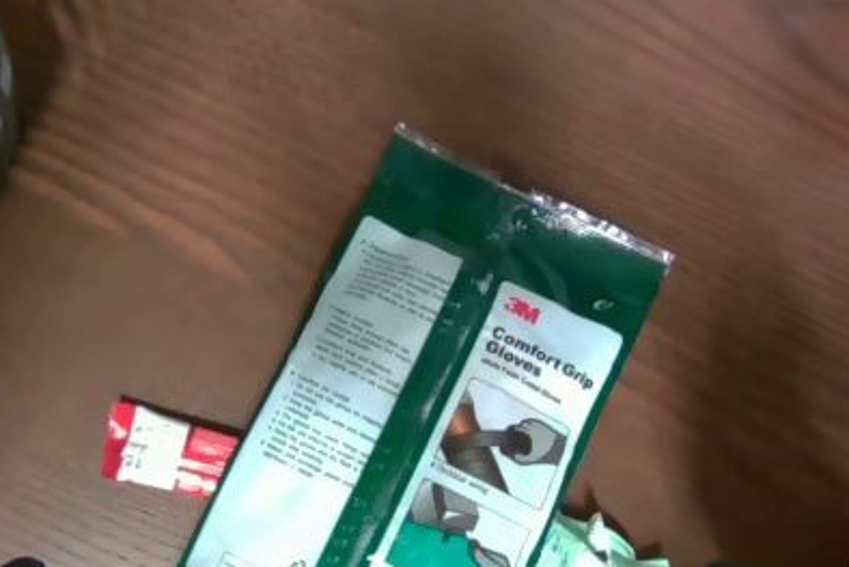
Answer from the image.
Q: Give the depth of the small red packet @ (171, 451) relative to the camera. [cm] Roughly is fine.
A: 30cm
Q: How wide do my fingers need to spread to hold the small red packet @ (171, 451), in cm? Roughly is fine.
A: 3cm
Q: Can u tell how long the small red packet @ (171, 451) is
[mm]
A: 52mm
